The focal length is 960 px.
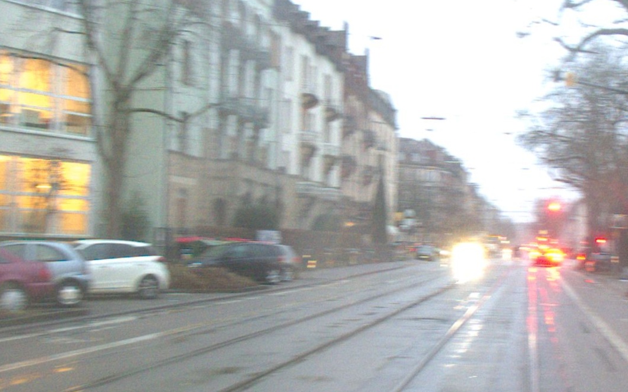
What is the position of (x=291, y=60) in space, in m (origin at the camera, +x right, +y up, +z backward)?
(-1.57, 9.19, -68.92)

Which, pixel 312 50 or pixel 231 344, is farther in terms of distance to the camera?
pixel 312 50

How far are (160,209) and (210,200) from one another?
5.48 meters

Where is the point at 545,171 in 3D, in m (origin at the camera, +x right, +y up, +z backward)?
(18.75, 1.88, -76.86)

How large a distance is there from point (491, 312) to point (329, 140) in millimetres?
57934

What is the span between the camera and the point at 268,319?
18483mm

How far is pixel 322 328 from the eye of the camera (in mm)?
16933

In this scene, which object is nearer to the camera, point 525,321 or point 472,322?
point 472,322

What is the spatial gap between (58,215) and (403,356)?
27495mm

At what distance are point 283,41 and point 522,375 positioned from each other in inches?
2188

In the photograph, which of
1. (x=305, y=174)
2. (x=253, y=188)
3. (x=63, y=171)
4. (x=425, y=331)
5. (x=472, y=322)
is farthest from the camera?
(x=305, y=174)

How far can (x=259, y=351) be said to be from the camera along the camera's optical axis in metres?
13.0

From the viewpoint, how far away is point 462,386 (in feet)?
33.5

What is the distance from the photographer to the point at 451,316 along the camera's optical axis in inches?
801

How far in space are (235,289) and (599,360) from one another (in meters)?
16.6

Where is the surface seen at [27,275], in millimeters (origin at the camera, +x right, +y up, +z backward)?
(-5539, -1474, -18785)

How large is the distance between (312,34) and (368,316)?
5661 cm

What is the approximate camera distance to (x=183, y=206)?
1920 inches

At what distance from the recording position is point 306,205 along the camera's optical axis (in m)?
71.9

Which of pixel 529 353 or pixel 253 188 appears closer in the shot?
pixel 529 353

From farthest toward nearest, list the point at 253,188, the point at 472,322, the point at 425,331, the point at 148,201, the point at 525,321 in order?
the point at 253,188, the point at 148,201, the point at 525,321, the point at 472,322, the point at 425,331

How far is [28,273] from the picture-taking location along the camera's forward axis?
18.8 metres

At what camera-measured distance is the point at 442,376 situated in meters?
11.1
